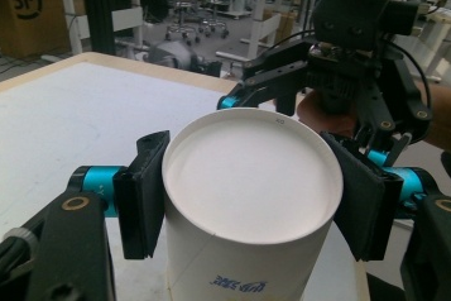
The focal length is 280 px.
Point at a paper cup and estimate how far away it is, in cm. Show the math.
Position in the image: (252, 175)
Opposite edges: (166, 204), (337, 204)
Size in pixels = 337 − 166 = 171 px
Real size ≈ 5.1 cm
Distance from the camera = focal length × real size / size in pixels = 280 × 5.1 / 171 = 8.4 cm
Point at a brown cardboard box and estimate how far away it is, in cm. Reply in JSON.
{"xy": [27, 18], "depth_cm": 205.1}
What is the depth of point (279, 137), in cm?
10.2
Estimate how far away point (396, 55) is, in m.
0.186
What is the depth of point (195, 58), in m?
2.001
